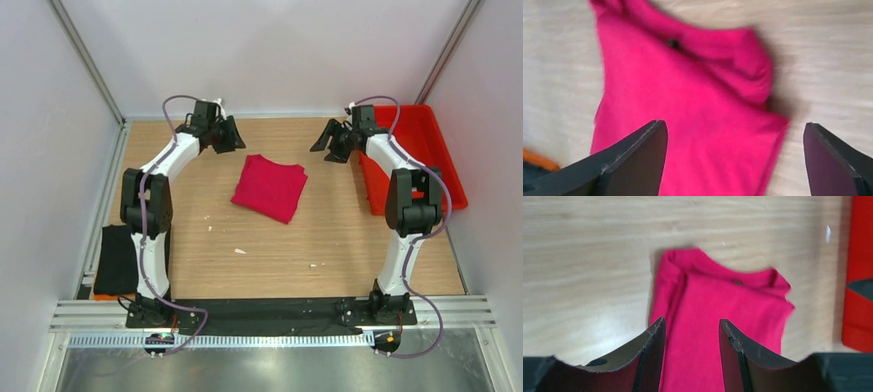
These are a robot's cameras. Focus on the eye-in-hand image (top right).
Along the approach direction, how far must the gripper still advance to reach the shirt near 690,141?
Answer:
about 3.0 inches
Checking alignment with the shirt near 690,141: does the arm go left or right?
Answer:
left
